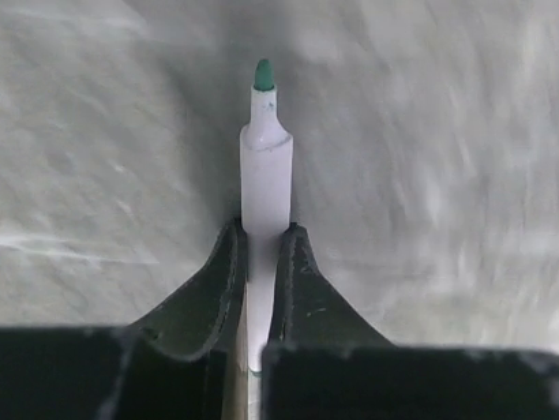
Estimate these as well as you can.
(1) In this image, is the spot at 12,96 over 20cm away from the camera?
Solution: Nope
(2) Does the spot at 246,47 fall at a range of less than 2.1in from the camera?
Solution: Nope
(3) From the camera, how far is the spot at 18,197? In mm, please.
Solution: 135mm
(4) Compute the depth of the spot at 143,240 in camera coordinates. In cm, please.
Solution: 15.1cm
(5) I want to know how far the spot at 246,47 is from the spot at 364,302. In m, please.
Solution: 0.101m
